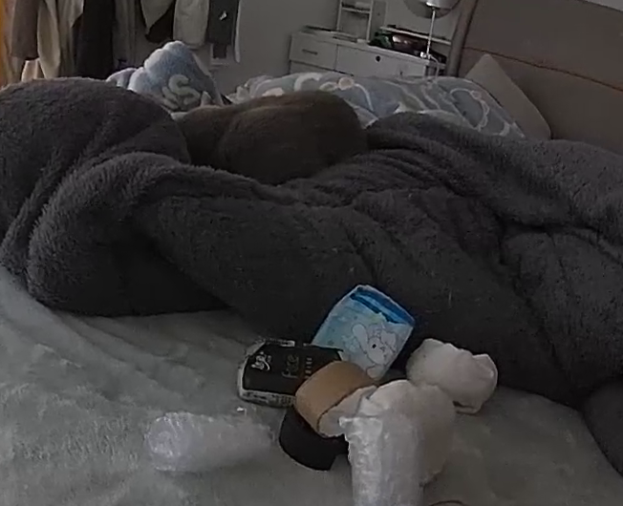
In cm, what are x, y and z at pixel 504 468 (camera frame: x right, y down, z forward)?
(13.9, 13.7, 36.8)

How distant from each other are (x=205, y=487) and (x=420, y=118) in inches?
21.14

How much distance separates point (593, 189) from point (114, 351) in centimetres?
42.3

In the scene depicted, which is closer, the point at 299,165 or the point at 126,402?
the point at 126,402

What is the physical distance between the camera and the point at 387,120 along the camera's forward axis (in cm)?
72.2

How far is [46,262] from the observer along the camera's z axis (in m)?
0.402

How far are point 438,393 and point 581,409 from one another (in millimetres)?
237

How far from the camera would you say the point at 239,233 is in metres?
0.430

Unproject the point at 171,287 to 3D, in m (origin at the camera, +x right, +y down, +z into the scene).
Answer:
(-0.113, 0.028, 0.467)

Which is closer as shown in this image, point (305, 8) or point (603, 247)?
point (603, 247)

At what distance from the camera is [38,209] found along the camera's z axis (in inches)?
17.11

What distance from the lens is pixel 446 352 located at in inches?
16.82

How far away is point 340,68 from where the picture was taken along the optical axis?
8.047 ft

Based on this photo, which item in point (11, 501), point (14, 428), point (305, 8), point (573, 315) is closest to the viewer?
point (11, 501)

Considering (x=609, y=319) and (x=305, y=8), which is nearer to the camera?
(x=609, y=319)

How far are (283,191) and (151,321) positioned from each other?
16.8cm

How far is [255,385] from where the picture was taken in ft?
1.239

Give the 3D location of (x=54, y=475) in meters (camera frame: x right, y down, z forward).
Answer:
(-0.127, 0.113, 0.262)

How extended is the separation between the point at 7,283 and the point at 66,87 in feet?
0.599

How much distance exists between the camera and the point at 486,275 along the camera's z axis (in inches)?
20.37

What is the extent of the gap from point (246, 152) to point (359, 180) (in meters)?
0.116

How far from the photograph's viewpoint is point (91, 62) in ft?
5.835

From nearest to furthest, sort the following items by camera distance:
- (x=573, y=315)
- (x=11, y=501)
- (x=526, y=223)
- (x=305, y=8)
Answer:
(x=11, y=501)
(x=573, y=315)
(x=526, y=223)
(x=305, y=8)
